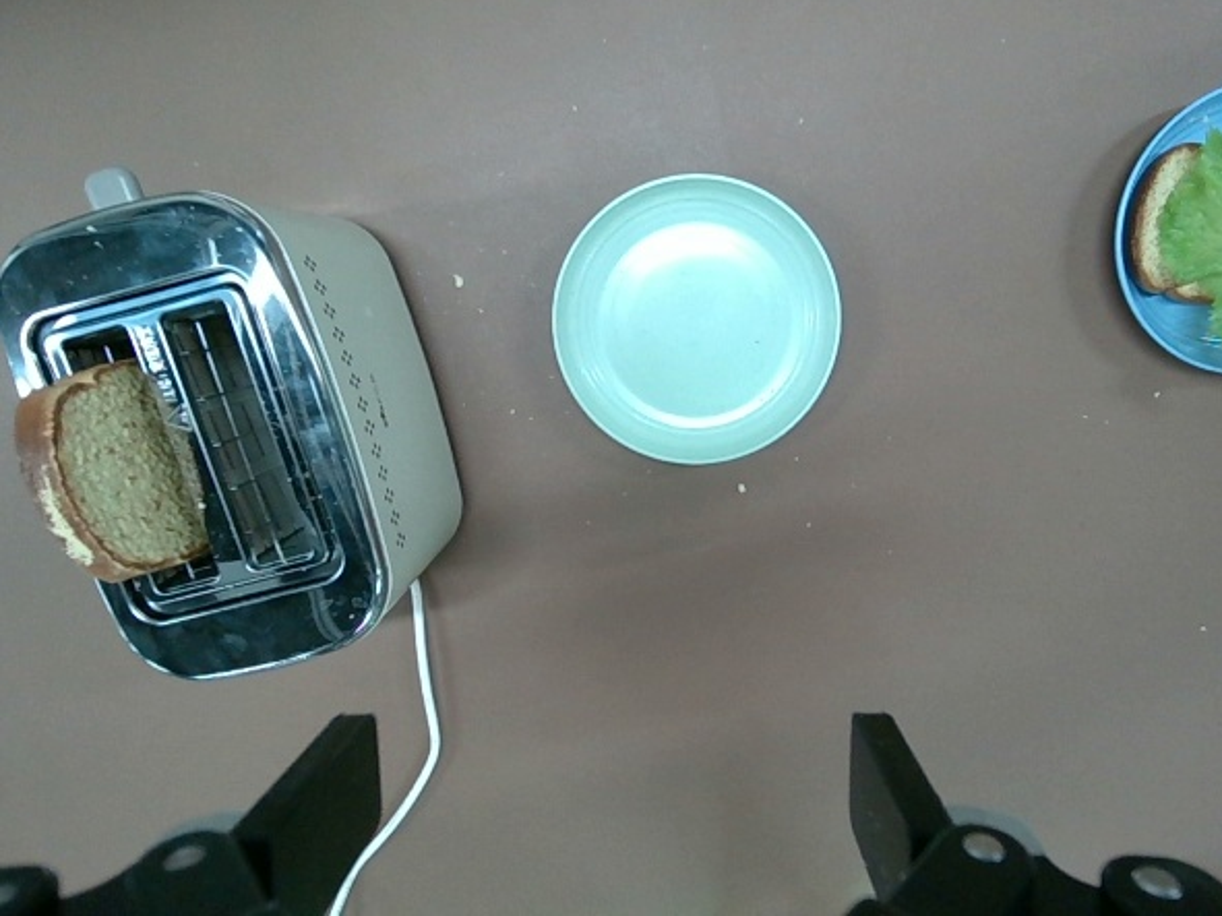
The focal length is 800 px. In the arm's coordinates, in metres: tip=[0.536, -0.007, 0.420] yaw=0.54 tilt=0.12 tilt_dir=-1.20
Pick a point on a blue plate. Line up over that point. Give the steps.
Blue plate: pixel (695, 311)
Going straight down, the gripper lands at: (664, 397)
Error right in the picture ≈ 0.023 m
Error up in the picture ≈ 0.061 m
Picture right, in the arm's axes = (cos(yaw), sin(yaw)) = (cos(0.54), sin(0.54)) = (0.858, 0.514)
Picture up, in the arm's axes = (-sin(yaw), cos(yaw)) = (-0.514, 0.858)
Move = error right × picture right + error up × picture up = 0.023 × (0.858, 0.514) + 0.061 × (-0.514, 0.858) = (-0.012, 0.064) m
Target = tip + move = (0.536, -0.007) + (-0.012, 0.064) = (0.524, 0.057) m
Distance to move = √((-0.012)² + 0.064²) = 0.065 m
Lined up to begin with (within 0.02 m)? 0.065 ≥ 0.02, so no
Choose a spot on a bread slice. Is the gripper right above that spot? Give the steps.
Bread slice: pixel (112, 476)
Going straight down, the gripper lands at: (664, 397)
Error right in the picture ≈ -0.263 m
Error up in the picture ≈ -0.001 m
Picture right, in the arm's axes = (cos(yaw), sin(yaw)) = (cos(0.54), sin(0.54)) = (0.858, 0.514)
Picture up, in the arm's axes = (-sin(yaw), cos(yaw)) = (-0.514, 0.858)
Move = error right × picture right + error up × picture up = -0.263 × (0.858, 0.514) + (-0.001) × (-0.514, 0.858) = (-0.225, -0.136) m
Target = tip + move = (0.536, -0.007) + (-0.225, -0.136) = (0.311, -0.143) m
Distance to move = √((-0.225)² + (-0.136)²) = 0.263 m
Lined up (within 0.02 m)? 0.263 ≥ 0.02, so no
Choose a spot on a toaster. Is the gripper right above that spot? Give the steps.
Toaster: pixel (269, 325)
Going straight down, the gripper lands at: (664, 397)
Error right in the picture ≈ -0.191 m
Error up in the picture ≈ 0.069 m
Picture right, in the arm's axes = (cos(yaw), sin(yaw)) = (cos(0.54), sin(0.54)) = (0.858, 0.514)
Picture up, in the arm's axes = (-sin(yaw), cos(yaw)) = (-0.514, 0.858)
Move = error right × picture right + error up × picture up = -0.191 × (0.858, 0.514) + 0.069 × (-0.514, 0.858) = (-0.199, -0.039) m
Target = tip + move = (0.536, -0.007) + (-0.199, -0.039) = (0.337, -0.046) m
Distance to move = √((-0.199)² + (-0.039)²) = 0.203 m
Lined up (within 0.02 m)? 0.203 ≥ 0.02, so no
